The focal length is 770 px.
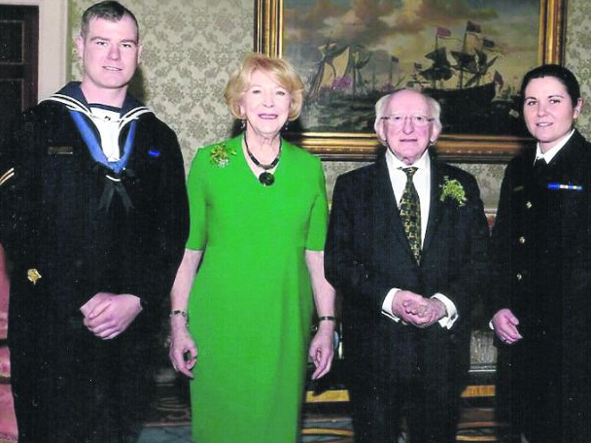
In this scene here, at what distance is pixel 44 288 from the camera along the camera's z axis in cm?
222

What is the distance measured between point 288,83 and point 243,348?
861 mm

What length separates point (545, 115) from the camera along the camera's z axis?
96.0 inches

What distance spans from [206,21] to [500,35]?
1994mm

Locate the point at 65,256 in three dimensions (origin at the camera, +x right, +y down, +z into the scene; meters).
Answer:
(-0.66, 0.10, 2.22)

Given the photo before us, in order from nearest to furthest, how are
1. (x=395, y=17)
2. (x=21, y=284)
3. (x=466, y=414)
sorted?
(x=21, y=284), (x=466, y=414), (x=395, y=17)

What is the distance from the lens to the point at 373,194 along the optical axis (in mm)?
2483

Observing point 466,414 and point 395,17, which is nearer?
point 466,414

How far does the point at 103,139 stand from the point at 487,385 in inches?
90.5

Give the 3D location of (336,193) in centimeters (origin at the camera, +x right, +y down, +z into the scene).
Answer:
(14, -9, 253)

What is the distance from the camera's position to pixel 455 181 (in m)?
2.48

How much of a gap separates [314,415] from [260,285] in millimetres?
2058

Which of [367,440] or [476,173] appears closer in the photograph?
[367,440]

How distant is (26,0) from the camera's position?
4.67m

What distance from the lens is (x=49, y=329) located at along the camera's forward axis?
2.23 metres

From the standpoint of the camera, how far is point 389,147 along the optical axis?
2514 mm

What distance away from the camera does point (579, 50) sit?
5.32 metres

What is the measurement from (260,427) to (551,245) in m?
1.11

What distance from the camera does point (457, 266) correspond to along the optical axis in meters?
2.47

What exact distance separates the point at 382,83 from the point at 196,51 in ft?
4.05

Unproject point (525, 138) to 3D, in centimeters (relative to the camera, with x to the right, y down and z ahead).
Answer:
(159, -58, 528)

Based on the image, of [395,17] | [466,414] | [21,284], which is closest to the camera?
[21,284]

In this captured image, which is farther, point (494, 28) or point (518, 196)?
point (494, 28)
